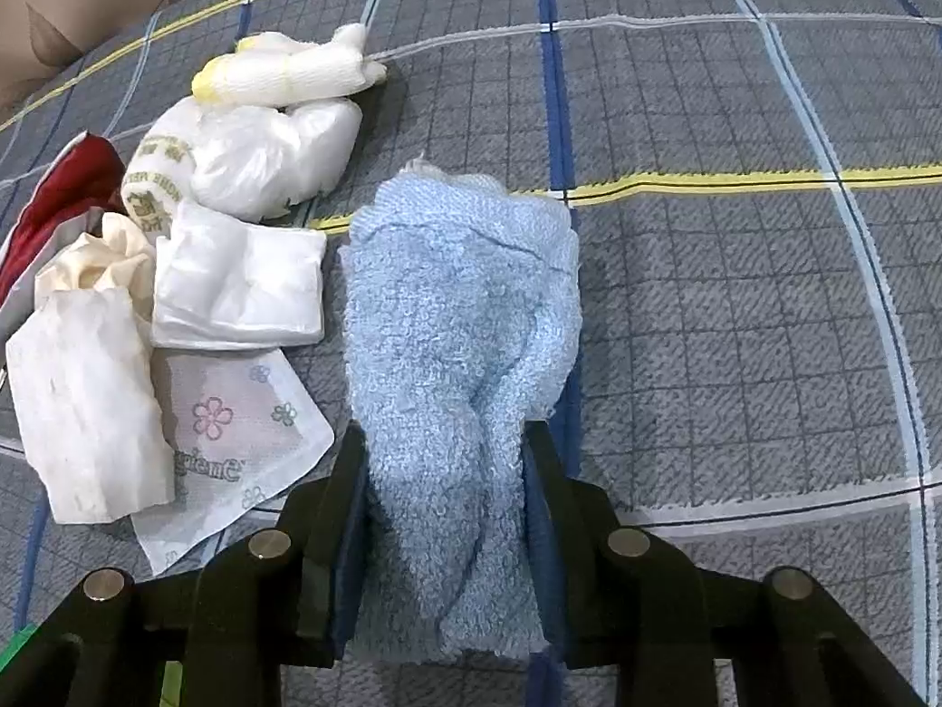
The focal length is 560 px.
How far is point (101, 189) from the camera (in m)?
0.216
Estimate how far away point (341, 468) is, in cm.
9.7
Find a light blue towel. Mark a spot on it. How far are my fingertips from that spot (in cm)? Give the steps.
Where the fingertips would meet: pixel (448, 449), depth ≈ 12.9 cm
Light blue towel: pixel (465, 314), depth ≈ 11.4 cm
Forward = object depth - fingertip depth = 11.4 - 12.9 = -1.5 cm
Right of the fingertips ≈ 0.3 cm
Down from the fingertips ≈ -3.2 cm
Total distance = sqrt(forward^2 + right^2 + down^2) = sqrt((-1.5)^2 + 0.3^2 + (-3.2)^2) = 3.5 cm
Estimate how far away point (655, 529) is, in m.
0.126
